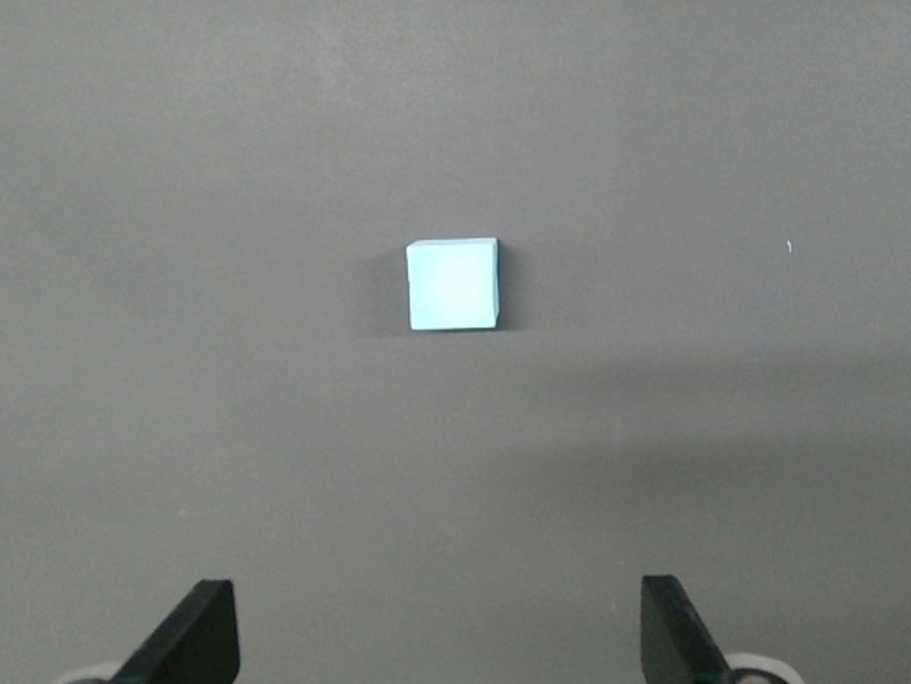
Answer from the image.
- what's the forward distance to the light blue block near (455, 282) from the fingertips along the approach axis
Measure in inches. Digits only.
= 13.3
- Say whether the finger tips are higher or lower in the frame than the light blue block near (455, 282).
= lower
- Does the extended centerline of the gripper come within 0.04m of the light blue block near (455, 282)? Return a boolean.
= false
